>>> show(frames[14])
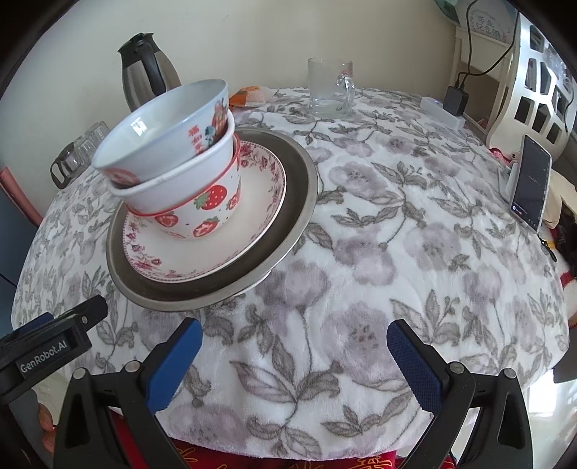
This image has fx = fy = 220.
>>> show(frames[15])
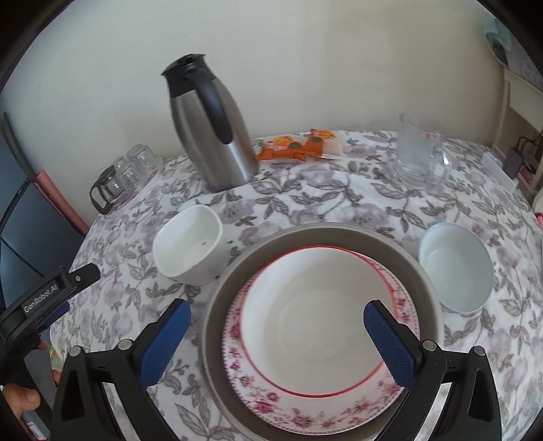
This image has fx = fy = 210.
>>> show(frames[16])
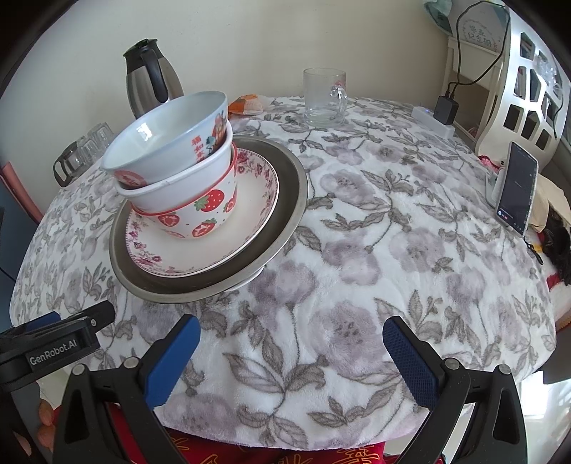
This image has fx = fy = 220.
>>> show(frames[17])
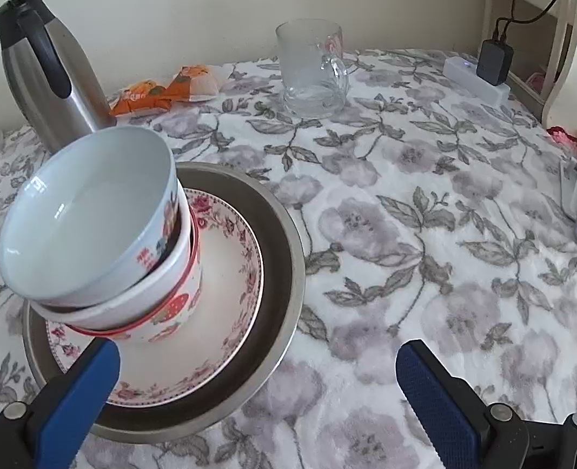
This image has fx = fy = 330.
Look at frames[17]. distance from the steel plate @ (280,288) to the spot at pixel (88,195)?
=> 13.7 centimetres.
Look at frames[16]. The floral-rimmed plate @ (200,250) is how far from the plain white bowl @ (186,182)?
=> 8.3 centimetres.
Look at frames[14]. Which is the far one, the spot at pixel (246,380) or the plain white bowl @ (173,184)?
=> The spot at pixel (246,380).
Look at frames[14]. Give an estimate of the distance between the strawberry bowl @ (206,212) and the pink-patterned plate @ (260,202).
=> 6.6 centimetres.
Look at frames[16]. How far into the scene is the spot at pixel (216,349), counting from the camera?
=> 17.9 centimetres.
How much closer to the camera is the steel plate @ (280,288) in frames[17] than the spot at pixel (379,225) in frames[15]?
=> 6.0 centimetres.
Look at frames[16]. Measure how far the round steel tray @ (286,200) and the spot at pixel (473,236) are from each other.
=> 25.8 centimetres.
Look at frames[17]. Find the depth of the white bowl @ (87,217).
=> 17.0 centimetres.
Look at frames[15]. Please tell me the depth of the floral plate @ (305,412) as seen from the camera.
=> 13.7 centimetres.
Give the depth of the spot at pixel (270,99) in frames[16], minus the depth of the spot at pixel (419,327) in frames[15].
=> 34.0 centimetres.
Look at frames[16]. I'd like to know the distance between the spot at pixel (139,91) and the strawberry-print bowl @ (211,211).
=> 39.7 centimetres.
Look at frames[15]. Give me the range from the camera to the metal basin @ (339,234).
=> 21.4 centimetres.
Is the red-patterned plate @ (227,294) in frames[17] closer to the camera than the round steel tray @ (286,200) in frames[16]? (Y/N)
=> N.
